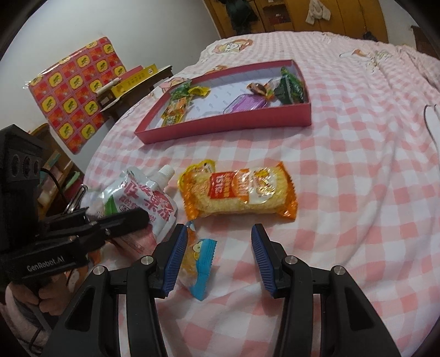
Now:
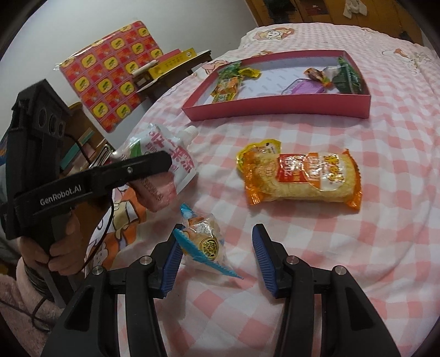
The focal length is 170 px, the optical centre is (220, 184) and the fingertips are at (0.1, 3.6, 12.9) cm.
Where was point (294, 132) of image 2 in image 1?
[233, 149]
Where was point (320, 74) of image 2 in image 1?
[262, 88]
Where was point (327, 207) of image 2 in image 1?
[262, 218]
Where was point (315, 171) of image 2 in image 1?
[245, 186]
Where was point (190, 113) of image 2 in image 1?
[142, 137]
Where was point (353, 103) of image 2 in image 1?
[292, 113]
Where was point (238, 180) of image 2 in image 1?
[181, 199]
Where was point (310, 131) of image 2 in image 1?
[248, 146]
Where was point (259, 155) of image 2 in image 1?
[196, 175]
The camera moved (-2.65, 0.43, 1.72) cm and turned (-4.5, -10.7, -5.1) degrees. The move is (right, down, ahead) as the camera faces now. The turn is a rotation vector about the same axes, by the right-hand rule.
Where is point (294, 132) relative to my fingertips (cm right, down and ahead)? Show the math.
In image 1: (233, 149)
Lens distortion: too large to triangulate
Depth by eye ~ 16.8 cm
Right of the camera ~ 8.1 cm
Down from the camera ~ -5.7 cm
Offset = (right, down, depth) - fingertips = (8.1, -5.7, 16.8) - (0.1, 3.6, 12.9) = (8.0, -9.3, 3.9) cm
Between the fingers? no
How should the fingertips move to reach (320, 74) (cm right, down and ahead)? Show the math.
In image 1: (262, 88)
Lens distortion: too large to triangulate
Depth by eye ~ 16.6 cm
Right of the camera ~ 13.8 cm
Down from the camera ~ -15.1 cm
Offset = (right, down, depth) - fingertips = (13.8, -15.1, 16.6) - (0.1, 3.6, 12.9) = (13.7, -18.7, 3.7) cm
Between the fingers? no
